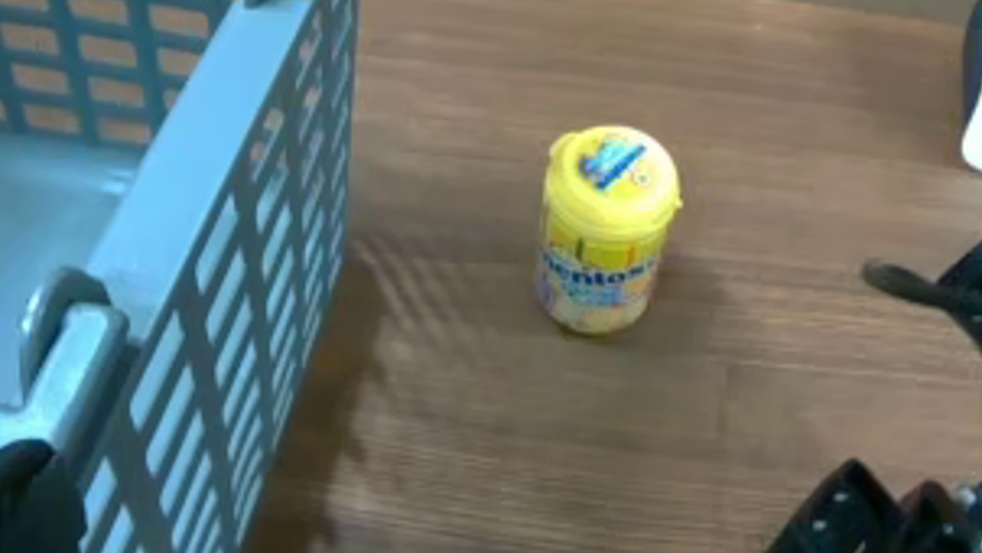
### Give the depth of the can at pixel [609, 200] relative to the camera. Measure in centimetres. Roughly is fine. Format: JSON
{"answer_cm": 43}

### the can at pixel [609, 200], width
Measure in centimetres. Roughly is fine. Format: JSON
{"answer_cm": 5}

